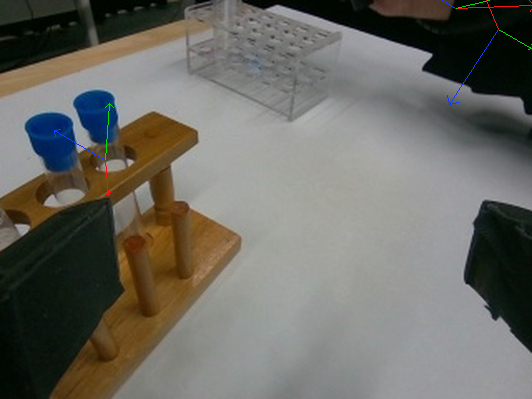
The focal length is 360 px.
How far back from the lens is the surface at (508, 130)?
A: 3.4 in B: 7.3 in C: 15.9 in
C

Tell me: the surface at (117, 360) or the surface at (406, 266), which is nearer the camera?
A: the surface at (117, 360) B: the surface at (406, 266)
A

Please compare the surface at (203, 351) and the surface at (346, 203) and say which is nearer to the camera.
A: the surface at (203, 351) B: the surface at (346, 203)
A

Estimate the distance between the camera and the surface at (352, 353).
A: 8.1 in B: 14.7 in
A

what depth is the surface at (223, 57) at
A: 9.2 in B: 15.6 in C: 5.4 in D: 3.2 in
B

